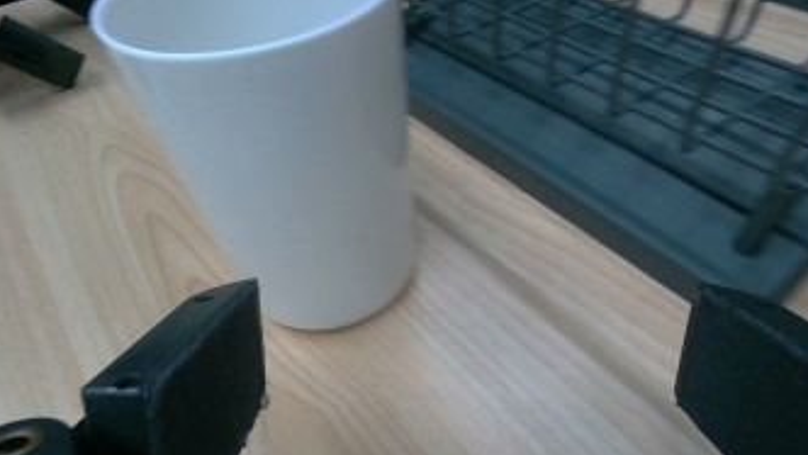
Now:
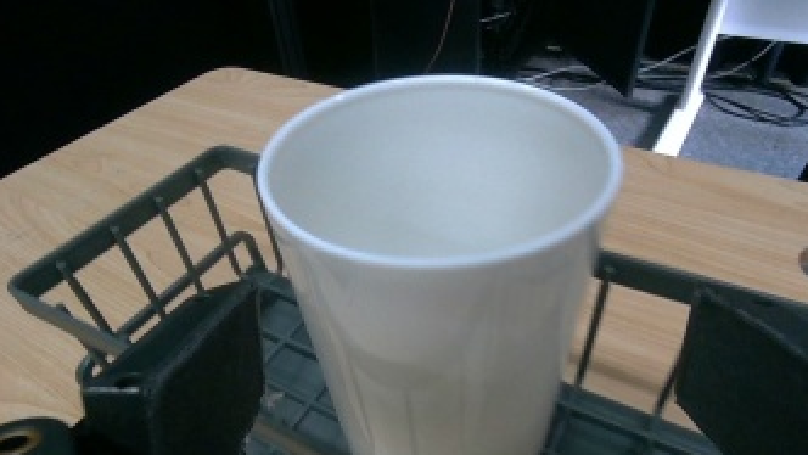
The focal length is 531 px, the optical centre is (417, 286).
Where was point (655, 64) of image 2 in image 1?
out of view
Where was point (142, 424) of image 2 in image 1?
on the gripper
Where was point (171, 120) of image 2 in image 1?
out of view
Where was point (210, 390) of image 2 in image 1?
on the gripper
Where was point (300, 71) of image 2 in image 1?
out of view
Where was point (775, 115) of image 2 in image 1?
out of view
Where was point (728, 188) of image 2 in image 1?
out of view
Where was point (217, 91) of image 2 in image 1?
out of view
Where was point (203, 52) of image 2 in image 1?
out of view
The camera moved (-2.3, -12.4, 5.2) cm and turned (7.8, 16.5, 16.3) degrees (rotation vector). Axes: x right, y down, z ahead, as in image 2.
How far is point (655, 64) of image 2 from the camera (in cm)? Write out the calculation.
Match in image 1: out of view, so can't triangulate
Depth ≈ 187.7 cm
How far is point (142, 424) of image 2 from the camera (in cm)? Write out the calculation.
Match in image 1: it moves with the camera, so can't triangulate
Depth ≈ 6.1 cm
